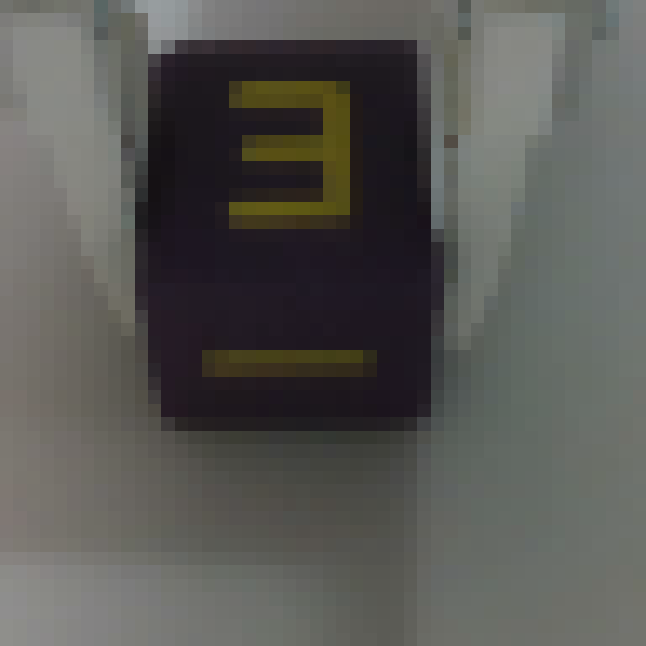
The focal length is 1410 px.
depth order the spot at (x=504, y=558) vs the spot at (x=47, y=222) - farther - The spot at (x=47, y=222)
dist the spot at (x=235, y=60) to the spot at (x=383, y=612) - 7.2 cm
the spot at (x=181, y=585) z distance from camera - 17.4 cm
